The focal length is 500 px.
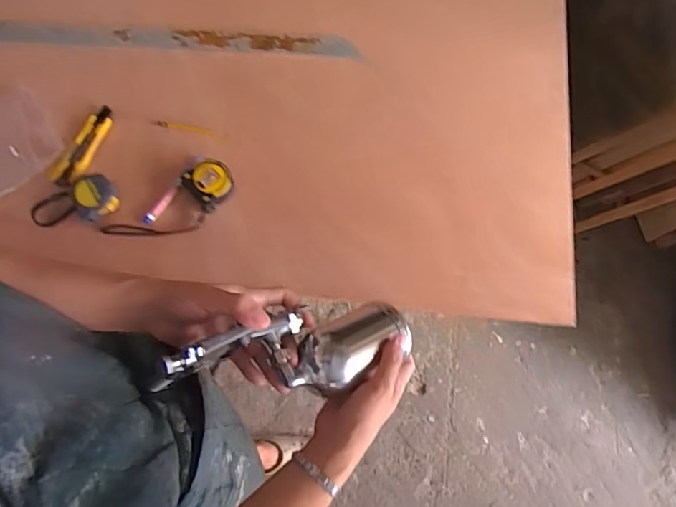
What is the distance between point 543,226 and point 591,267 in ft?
2.989

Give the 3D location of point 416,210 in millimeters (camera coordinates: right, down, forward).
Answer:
(122, -67, 775)

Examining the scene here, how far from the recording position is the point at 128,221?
74.6cm

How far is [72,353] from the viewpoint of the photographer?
41.6 cm

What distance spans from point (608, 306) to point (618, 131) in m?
0.512

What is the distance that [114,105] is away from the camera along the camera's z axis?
79.9 cm

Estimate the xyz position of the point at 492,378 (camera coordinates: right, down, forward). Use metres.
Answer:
(0.453, 0.369, 1.455)

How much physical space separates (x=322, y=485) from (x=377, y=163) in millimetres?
493

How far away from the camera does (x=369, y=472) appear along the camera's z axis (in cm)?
137.2

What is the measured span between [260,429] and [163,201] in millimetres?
877

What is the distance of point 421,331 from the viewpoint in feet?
4.835

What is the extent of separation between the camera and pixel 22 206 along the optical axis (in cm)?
72.8

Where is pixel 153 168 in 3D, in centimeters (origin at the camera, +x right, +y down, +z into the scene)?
(-28.7, -13.3, 77.1)

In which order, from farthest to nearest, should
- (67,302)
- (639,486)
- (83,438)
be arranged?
(639,486)
(67,302)
(83,438)

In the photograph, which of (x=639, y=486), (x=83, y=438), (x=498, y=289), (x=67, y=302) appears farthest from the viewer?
(x=639, y=486)

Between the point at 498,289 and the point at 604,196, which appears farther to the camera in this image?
the point at 604,196

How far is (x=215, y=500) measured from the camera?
0.585 m

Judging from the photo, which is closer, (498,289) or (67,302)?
(67,302)

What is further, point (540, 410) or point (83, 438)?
point (540, 410)

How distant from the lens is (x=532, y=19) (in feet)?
2.933

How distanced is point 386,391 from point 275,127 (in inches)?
19.48

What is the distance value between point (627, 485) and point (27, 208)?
160.2 cm

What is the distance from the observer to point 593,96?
1.500 metres
